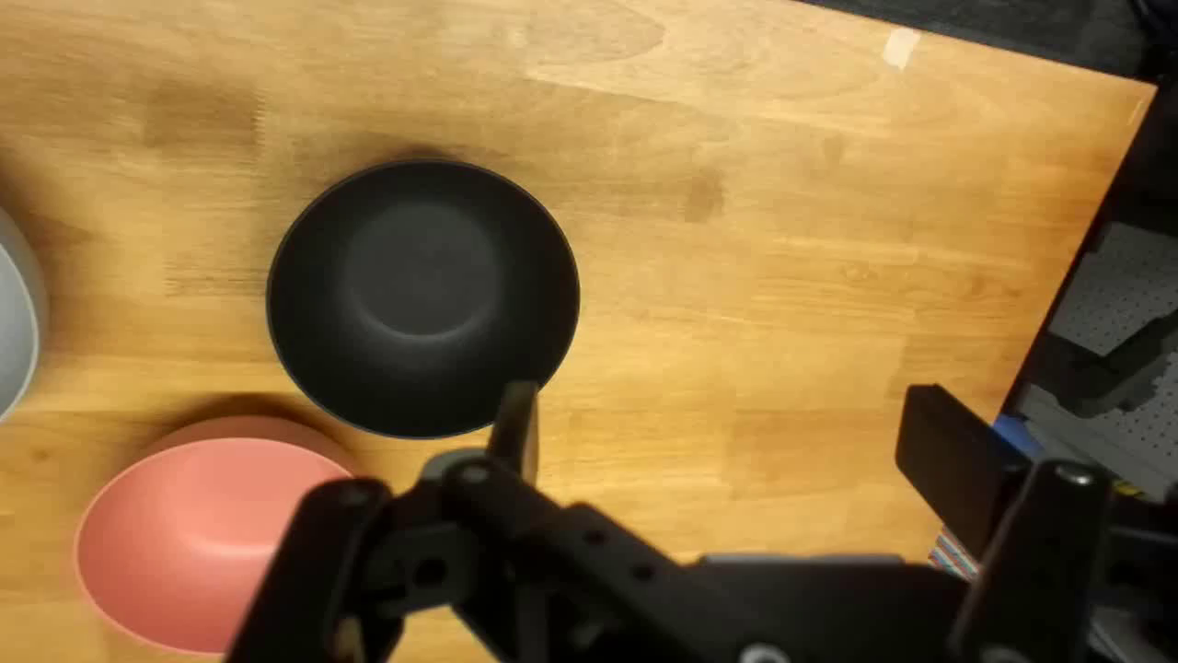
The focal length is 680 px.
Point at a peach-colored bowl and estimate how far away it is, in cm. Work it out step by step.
Pixel: (181, 528)
Endpoints: (121, 627), (273, 418)
Size in pixels = √((273 - 121)² + (627 - 418)²) = 258 px
Physical size ≈ 15.8 cm
Depth = focal length · physical size / size in pixels = 680 · 15.8 / 258 = 41.6 cm
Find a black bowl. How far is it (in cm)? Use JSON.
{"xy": [423, 293], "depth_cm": 43.5}
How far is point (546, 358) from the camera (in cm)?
42.2
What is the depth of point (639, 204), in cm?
45.6
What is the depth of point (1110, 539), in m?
0.10
